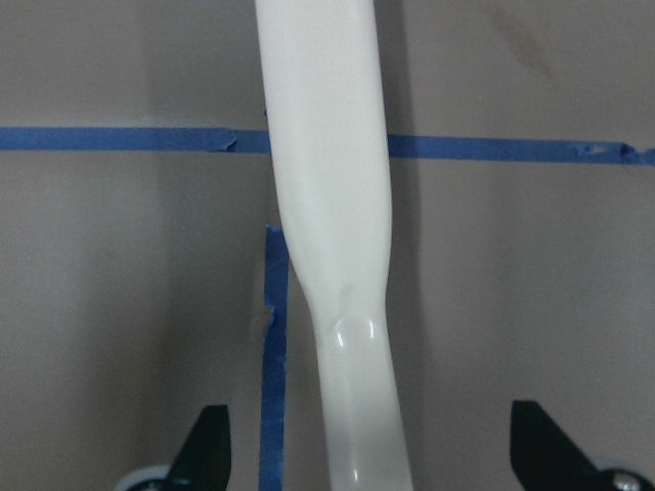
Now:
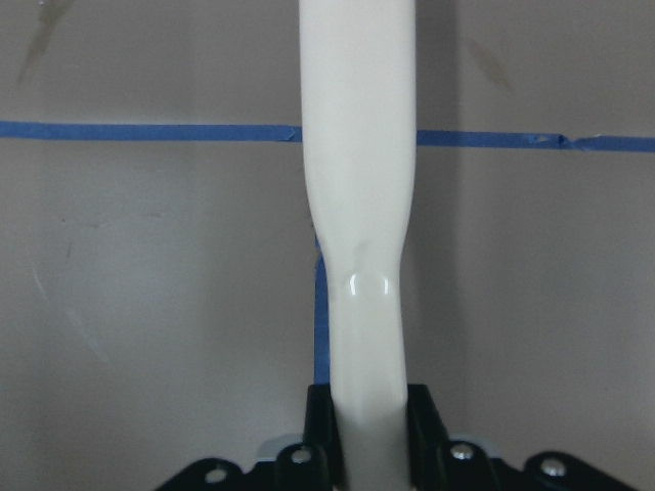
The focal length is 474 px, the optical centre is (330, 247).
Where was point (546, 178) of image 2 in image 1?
[602, 206]
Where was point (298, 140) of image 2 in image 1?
[243, 150]
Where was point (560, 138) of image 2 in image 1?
[623, 149]
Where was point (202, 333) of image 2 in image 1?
[99, 432]
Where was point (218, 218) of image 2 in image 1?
[125, 263]
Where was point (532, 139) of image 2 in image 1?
[583, 150]
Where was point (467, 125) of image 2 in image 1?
[489, 129]
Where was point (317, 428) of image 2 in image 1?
on the gripper
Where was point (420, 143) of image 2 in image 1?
[420, 155]
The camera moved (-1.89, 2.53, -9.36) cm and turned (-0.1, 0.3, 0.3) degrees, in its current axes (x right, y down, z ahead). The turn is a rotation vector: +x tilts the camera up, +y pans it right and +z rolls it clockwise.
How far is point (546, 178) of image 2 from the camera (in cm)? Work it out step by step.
Same point in image 1: (602, 206)
Lens distortion: small
Corrected for the turn = (602, 206) rotated by (0.1, -0.3, -0.3) degrees = (599, 204)
Disparity in x = 599 - 546 = 53 px
Pixels from centre = 599 - 330 = 269 px
Depth = (focal length * move right - pixels from centre * move ahead) / disparity = (474 * (-1.89) - 269 * (-9.36)) / 53 = (-895.86 - (-2517.84)) / 53 = 1621.98 / 53 = 30.6 cm
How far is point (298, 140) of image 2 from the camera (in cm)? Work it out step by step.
Same point in image 1: (243, 150)
Lens distortion: small
Corrected for the turn = (243, 150) rotated by (0.1, -0.3, -0.3) degrees = (240, 150)
Disparity in x = 240 - 298 = -58 px
Pixels from centre = 240 - 330 = -90 px
Depth = (focal length * move right - pixels from centre * move ahead) / disparity = (474 * (-1.89) - (-90) * (-9.36)) / (-58) = (-895.86 - 842.4) / (-58) = -1738.26 / (-58) = 30.0 cm
